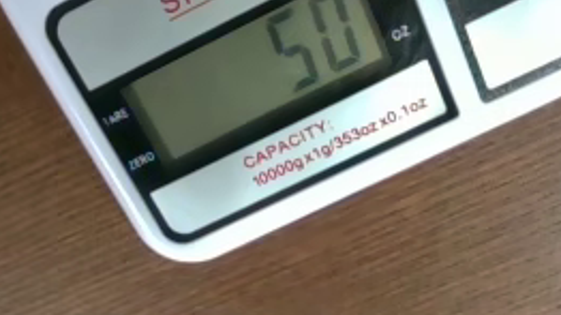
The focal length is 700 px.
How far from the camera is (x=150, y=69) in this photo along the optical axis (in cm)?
14.3

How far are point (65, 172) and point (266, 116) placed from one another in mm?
54

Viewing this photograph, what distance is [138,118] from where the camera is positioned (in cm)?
14.5

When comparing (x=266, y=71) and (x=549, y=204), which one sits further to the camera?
(x=549, y=204)

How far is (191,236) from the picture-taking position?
15.3 cm

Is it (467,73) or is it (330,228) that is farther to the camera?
(330,228)

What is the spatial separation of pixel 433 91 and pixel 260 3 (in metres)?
0.04

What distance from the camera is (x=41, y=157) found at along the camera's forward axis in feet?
0.54

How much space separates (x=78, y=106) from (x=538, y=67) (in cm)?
9.6

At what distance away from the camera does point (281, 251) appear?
17.1 cm

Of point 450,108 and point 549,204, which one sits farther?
point 549,204

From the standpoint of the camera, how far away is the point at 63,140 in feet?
0.54

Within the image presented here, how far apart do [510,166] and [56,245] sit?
0.11 metres

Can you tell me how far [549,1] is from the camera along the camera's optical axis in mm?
144

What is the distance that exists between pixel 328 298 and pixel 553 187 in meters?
0.06

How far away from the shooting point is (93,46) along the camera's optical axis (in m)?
0.14

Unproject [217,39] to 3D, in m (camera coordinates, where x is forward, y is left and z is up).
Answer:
(0.142, 0.013, 0.023)

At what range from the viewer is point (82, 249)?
6.70 inches

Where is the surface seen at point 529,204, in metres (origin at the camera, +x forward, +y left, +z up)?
(0.169, -0.060, -0.012)

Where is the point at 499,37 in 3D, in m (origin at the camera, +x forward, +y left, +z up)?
(0.145, -0.045, 0.024)

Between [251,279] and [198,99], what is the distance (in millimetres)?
51
